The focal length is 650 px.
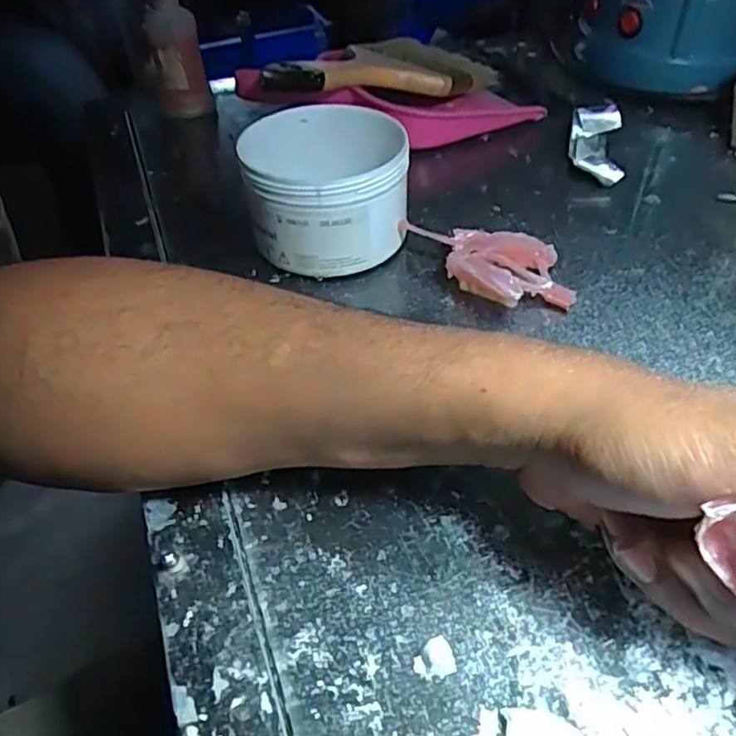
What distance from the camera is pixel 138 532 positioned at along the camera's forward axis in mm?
1150

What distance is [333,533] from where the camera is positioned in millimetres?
249

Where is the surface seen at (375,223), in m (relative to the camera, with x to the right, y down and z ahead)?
(0.004, -0.076, 0.346)

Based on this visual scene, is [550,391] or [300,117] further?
[300,117]

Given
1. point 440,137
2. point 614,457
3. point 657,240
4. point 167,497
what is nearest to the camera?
point 614,457

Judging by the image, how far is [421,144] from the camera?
461 millimetres

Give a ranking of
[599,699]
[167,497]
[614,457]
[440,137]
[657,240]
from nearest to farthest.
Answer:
1. [614,457]
2. [599,699]
3. [167,497]
4. [657,240]
5. [440,137]

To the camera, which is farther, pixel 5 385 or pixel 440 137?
pixel 440 137

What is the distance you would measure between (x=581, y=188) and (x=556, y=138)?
64 millimetres

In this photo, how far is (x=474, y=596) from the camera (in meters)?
0.227

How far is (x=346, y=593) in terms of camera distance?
231 millimetres

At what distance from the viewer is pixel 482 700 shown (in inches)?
7.99

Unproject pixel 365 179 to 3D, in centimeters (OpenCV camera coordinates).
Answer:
(-0.1, -9.3, 32.3)

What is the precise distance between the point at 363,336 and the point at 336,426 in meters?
0.032

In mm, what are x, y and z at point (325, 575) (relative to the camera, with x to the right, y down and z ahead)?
(-15, 75, 235)

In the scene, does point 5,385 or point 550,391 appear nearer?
point 550,391

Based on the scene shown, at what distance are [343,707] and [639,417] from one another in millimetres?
127

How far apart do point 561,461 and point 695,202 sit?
0.950 ft

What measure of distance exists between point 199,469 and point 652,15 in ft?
1.550

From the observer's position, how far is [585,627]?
0.715ft

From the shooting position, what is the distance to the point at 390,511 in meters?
0.255

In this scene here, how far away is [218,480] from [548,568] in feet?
0.427

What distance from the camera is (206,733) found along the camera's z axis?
0.202m
